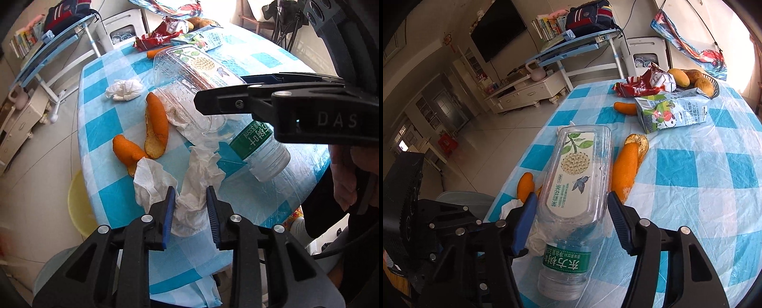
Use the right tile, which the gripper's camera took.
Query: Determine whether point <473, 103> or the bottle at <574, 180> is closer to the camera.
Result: Closer: the bottle at <574, 180>
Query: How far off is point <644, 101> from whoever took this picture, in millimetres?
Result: That's 182 mm.
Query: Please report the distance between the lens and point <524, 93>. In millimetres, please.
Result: About 1549 mm from the camera.
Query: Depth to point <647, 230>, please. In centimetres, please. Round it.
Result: The camera is 7 cm from point <647, 230>.
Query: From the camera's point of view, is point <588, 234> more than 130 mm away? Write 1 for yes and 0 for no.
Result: 0
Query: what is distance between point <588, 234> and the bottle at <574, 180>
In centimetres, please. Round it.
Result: About 4 cm apart.
